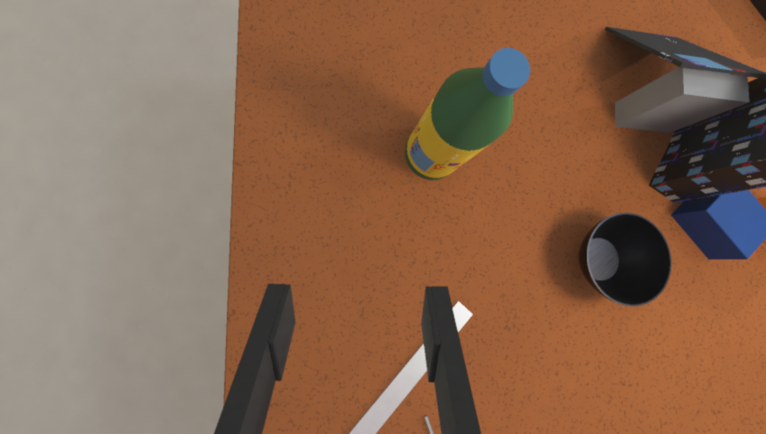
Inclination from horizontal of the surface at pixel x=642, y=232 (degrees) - 67°
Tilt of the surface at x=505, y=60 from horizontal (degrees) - 0°
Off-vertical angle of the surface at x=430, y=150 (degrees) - 0°
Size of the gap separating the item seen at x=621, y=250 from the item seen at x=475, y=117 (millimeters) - 167 millimetres
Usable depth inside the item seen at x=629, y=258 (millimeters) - 50 millimetres
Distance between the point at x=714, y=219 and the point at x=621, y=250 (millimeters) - 109 millimetres
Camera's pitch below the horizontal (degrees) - 80°
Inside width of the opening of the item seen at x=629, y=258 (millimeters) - 104 millimetres
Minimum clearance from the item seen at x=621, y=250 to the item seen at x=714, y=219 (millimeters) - 72 millimetres
